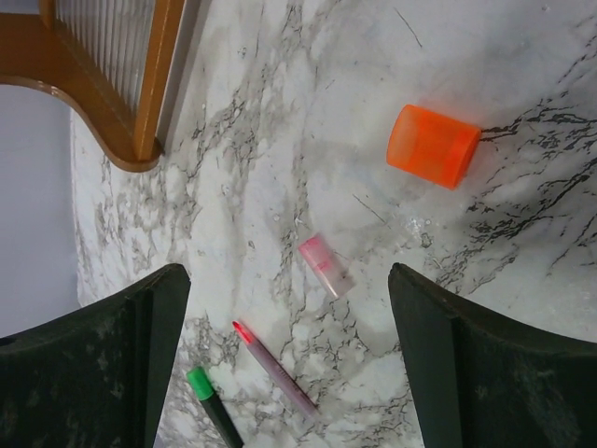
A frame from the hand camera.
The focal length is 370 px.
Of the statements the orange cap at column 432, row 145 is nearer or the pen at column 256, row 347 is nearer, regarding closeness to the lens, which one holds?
The orange cap is nearer.
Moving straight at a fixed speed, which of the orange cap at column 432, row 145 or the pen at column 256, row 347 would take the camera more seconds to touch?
The pen.
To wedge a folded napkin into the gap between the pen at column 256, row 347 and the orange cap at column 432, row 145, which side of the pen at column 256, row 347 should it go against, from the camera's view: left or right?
Right.
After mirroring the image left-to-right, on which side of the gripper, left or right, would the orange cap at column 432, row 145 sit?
Left.
